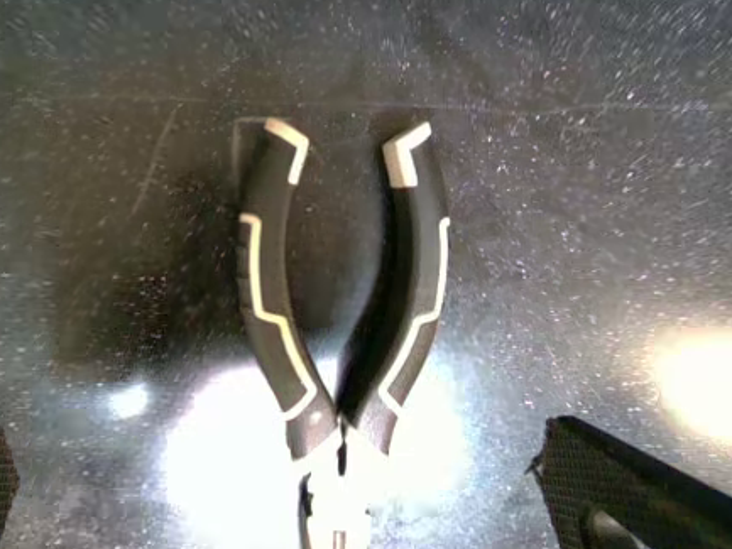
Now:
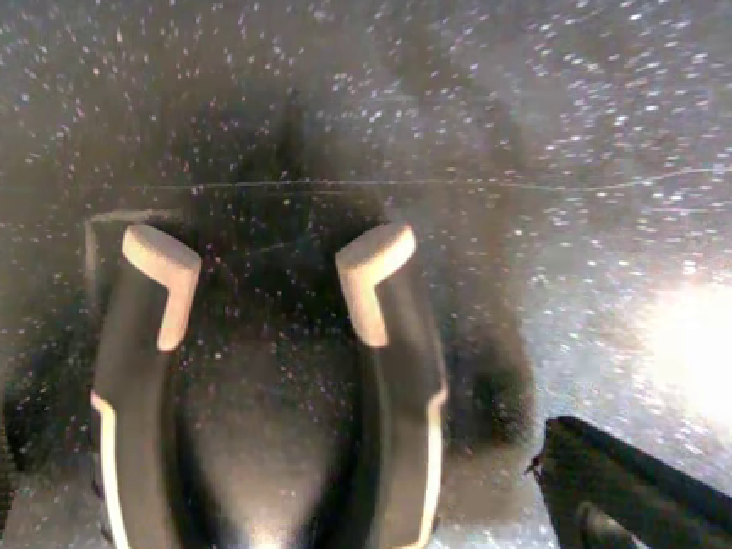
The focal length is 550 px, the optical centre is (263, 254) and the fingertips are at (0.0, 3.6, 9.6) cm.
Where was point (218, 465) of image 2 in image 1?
[306, 281]
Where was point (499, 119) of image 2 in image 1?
[477, 70]
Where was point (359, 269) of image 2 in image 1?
[399, 141]
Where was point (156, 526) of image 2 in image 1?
[281, 295]
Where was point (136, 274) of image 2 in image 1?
[273, 143]
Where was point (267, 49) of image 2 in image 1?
[345, 24]
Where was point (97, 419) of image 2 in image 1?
[247, 229]
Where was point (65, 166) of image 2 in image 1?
[225, 88]
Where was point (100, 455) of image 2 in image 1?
[248, 250]
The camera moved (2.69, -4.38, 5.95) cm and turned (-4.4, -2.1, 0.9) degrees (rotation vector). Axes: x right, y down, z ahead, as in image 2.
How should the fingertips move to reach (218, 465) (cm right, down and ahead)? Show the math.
Match in image 1: (306, 281)
Lens distortion: small
With the camera's turn undone = (306, 281) rotated by (4.4, 2.1, -0.9) degrees = (326, 238)
Shift in y = 238 - 465 = -227 px
Pixels from centre = 238 - 254 = -16 px
Depth = (focal length * move down - pixels from centre * move ahead) / shift = (550 * (-4.38) - (-16) * 5.95) / (-227) = (-2409 - (-95.2)) / (-227) = -2313.8 / (-227) = 10.2 cm
Right of the camera = (x - centre x) * depth / focal length = (218 - 263) * 10.2 / 550 = -0.8 cm
Down from the camera = (y - centre y) * depth / focal length = (465 - 254) * 10.2 / 550 = 3.9 cm
From the fingertips = (right, down, depth) - fingertips = (-0.8, 3.9, 10.2) - (0.0, 3.6, 9.6) = (-0.8, 0.3, 0.6) cm
Between the fingers? yes
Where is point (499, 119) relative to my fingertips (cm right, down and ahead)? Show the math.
Match in image 1: (477, 70)
Lens distortion: small
With the camera's turn undone = (477, 70) rotated by (4.4, 2.1, -0.9) degrees = (504, 15)
Shift in y = 15 - 119 = -104 px
Pixels from centre = 15 - 254 = -239 px
Depth = (focal length * move down - pixels from centre * move ahead) / shift = (550 * (-4.38) - (-239) * 5.95) / (-104) = (-2409 - (-1422.05)) / (-104) = -986.95 / (-104) = 9.5 cm
Right of the camera = (x - centre x) * depth / focal length = (499 - 263) * 9.5 / 550 = 4.1 cm
Down from the camera = (y - centre y) * depth / focal length = (119 - 254) * 9.5 / 550 = -2.3 cm
From the fingertips = (right, down, depth) - fingertips = (4.1, -2.3, 9.5) - (0.0, 3.6, 9.6) = (4.1, -5.9, -0.1) cm
Between the fingers? no
